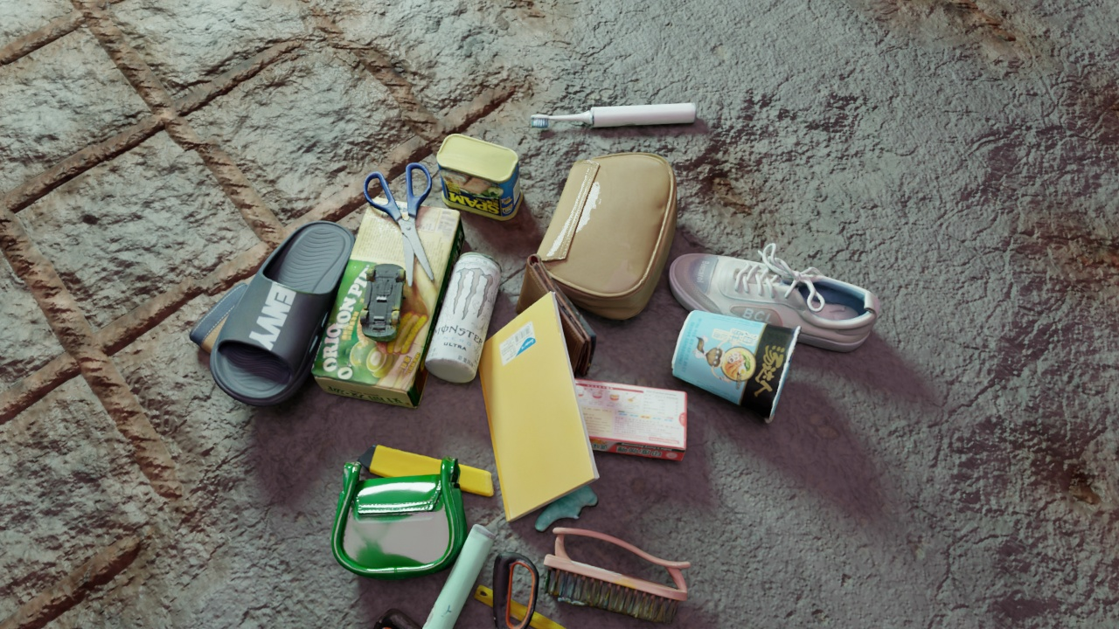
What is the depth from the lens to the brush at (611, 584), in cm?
80.1
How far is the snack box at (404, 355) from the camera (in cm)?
93.4
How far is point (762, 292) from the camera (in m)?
0.880
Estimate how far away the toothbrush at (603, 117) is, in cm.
107.3
